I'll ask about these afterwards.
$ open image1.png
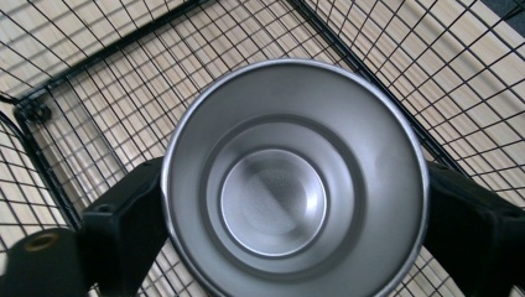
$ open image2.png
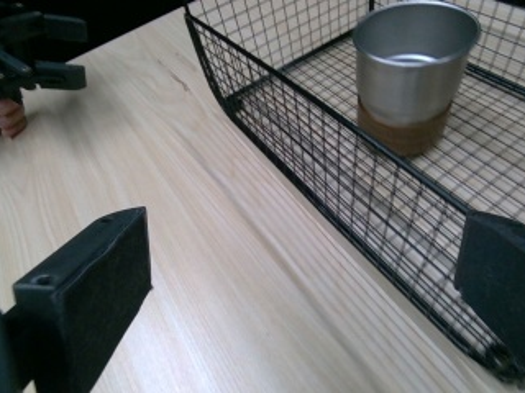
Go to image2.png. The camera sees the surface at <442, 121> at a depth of 10.2 inches.
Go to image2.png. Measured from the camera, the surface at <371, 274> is 9.2 inches away.
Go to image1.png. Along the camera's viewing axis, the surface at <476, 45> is 7.9 inches out.
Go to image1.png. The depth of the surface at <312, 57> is 7.6 inches.
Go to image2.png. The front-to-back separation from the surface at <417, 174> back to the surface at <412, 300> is 2.8 inches.
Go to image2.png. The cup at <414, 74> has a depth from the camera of 8.4 inches.
